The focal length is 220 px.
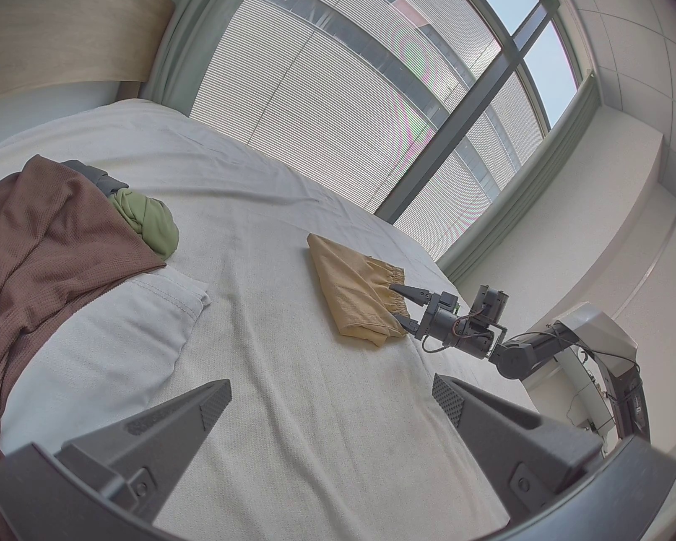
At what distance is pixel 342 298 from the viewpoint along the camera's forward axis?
37.4cm

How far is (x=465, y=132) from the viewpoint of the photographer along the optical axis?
1157 mm

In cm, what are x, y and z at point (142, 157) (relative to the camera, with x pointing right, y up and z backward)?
(-43.5, 25.8, -34.4)

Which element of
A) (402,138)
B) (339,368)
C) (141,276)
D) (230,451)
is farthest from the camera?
(402,138)

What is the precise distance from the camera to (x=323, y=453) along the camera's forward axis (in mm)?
195

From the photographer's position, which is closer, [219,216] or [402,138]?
[219,216]

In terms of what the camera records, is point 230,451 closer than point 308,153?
Yes

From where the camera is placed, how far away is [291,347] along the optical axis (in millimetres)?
280

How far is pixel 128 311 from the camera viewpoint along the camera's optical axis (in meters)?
0.143

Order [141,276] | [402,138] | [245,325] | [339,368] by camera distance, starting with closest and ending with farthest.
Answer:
[141,276] → [245,325] → [339,368] → [402,138]

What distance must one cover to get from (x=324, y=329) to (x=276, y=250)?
18.3cm

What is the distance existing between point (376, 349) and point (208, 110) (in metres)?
1.242

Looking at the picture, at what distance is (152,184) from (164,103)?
81.2cm

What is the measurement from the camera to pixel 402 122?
1146mm

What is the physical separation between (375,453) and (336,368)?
0.128m

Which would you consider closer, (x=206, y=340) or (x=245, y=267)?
(x=206, y=340)

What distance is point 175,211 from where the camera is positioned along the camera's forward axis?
0.316m

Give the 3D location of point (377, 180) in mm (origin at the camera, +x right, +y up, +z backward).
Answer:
(259, 590, -1356)

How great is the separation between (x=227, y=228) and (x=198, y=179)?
184mm

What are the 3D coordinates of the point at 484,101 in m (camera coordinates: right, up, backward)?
(0.967, 1.093, -1.035)

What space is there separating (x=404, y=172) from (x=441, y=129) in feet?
1.286

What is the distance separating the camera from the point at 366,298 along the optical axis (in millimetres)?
409

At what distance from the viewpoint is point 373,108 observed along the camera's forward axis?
105.5 centimetres
